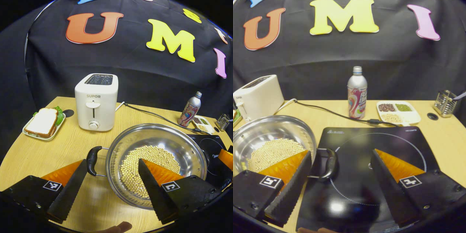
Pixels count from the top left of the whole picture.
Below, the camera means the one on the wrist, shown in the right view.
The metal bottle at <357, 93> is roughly six centimetres across.
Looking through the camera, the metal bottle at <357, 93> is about thirty-eight centimetres away.
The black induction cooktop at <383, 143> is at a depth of twenty-six centimetres.
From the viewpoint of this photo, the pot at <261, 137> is twenty-nine centimetres away.
